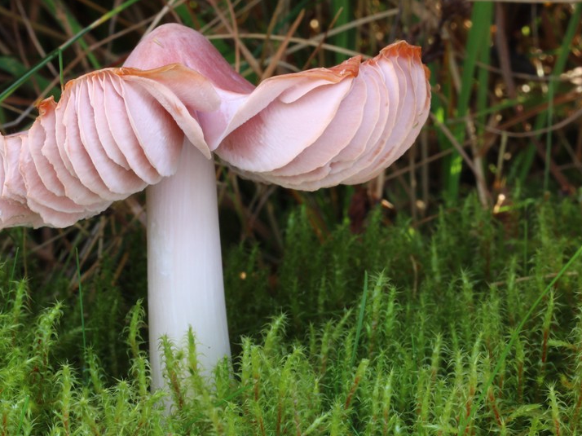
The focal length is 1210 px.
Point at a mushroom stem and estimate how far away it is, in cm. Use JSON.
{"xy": [185, 264], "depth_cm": 15.4}
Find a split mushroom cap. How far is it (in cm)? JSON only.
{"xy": [159, 121], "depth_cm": 14.0}
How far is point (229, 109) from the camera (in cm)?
14.0
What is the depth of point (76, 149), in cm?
13.6
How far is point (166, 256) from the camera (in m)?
0.155
